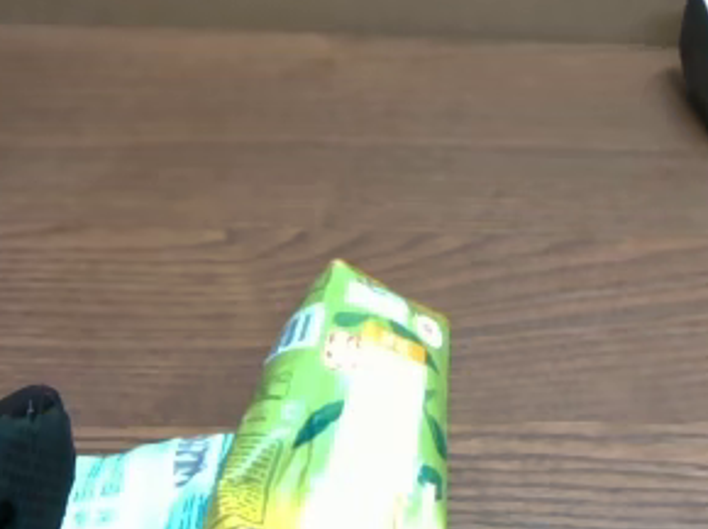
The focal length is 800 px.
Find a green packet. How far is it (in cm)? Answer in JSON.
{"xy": [328, 515], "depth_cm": 22.2}
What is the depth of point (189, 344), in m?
0.329
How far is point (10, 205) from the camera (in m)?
0.405
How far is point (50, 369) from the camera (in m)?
0.313
